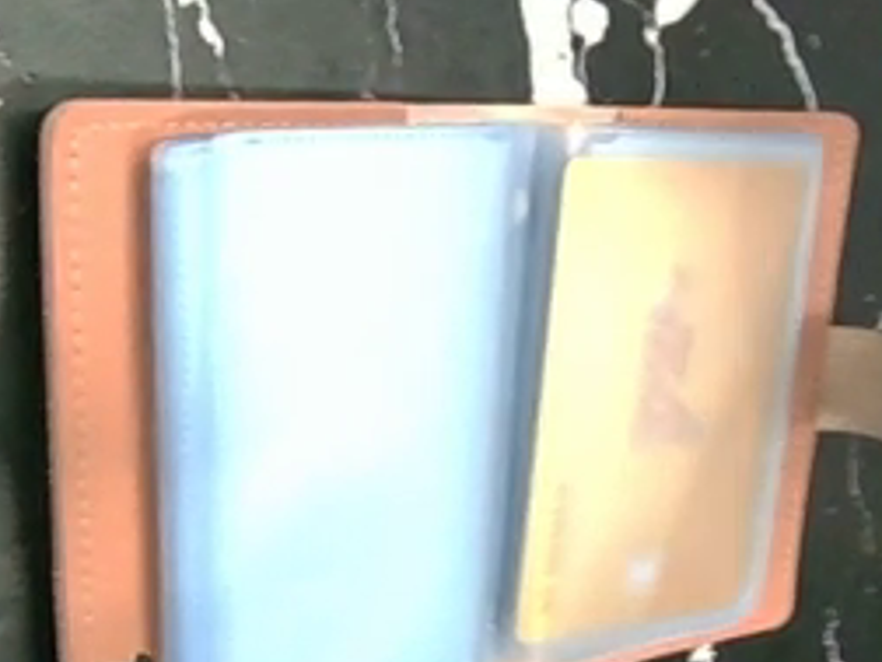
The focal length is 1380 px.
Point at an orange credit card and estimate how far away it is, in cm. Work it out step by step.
Location: (677, 264)
Opposite edges: (646, 647), (701, 156)
Apparent size = sqrt((701 - 646)^2 + (647 - 156)^2) = 494 px
Actual size ≈ 9.0 cm
Distance from the camera = focal length * actual size / apparent size = 1380 * 9.0 / 494 = 25.1 cm
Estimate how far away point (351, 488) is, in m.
0.214
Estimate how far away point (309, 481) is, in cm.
21.0
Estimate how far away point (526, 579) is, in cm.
24.0
